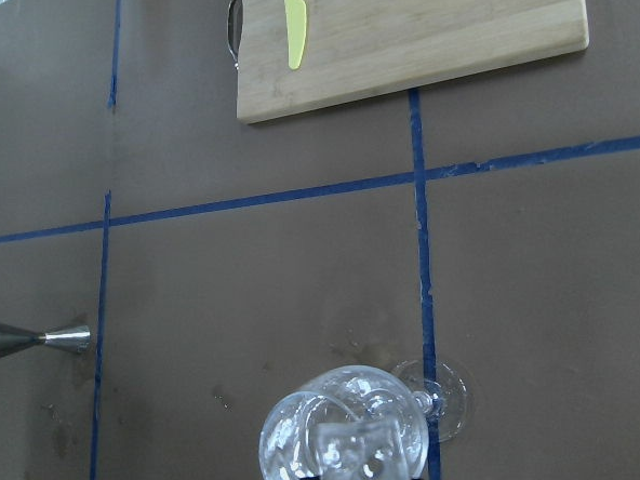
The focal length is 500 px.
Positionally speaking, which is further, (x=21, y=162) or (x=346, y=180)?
(x=21, y=162)

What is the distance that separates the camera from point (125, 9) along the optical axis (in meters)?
0.665

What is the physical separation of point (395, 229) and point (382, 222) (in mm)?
15

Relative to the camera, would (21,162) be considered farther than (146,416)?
Yes

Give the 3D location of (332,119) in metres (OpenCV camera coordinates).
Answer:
(0.012, -0.119, 0.492)

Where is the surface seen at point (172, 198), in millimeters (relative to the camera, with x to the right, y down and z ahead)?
(-171, -48, 578)

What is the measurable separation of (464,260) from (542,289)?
6.3 centimetres

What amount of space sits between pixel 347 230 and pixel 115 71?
1.350 ft

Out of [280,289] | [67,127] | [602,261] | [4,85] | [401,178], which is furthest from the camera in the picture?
[4,85]

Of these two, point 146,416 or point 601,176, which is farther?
point 146,416

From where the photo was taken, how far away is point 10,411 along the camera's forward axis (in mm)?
664

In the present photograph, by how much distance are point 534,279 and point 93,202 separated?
0.529 metres

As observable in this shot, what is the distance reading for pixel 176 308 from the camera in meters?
0.553

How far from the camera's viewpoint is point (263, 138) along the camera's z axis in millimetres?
528

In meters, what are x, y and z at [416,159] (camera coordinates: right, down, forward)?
(0.086, -0.072, 0.446)

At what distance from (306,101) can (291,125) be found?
0.114 feet

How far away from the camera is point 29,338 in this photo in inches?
21.76

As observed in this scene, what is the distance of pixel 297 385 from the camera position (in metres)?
0.471

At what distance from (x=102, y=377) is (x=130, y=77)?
1.233ft

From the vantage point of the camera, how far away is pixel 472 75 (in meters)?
0.433

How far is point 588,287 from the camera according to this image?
0.370 metres

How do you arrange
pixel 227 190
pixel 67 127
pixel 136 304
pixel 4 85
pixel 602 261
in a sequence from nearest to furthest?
pixel 602 261, pixel 227 190, pixel 136 304, pixel 67 127, pixel 4 85

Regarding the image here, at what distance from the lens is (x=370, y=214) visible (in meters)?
0.459
